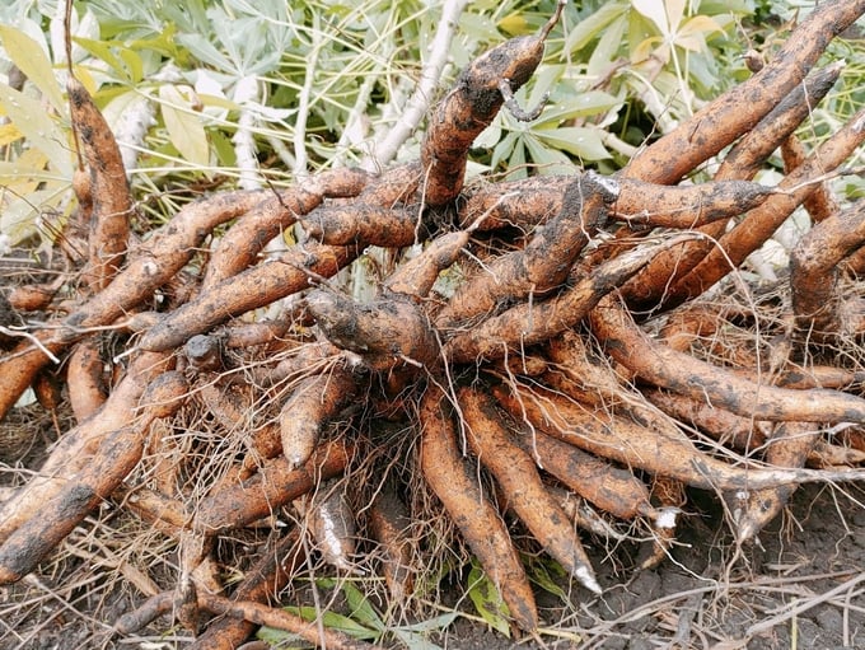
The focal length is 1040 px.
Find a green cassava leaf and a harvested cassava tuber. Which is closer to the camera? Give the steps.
Green cassava leaf: pixel (183, 126), depth ≈ 130.8 cm
Harvested cassava tuber: pixel (472, 510), depth ≈ 111.7 cm
Compare the depths: 111.7 < 130.8
Answer: harvested cassava tuber
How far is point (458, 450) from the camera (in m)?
1.142
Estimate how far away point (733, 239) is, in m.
1.115
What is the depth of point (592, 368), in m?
1.071
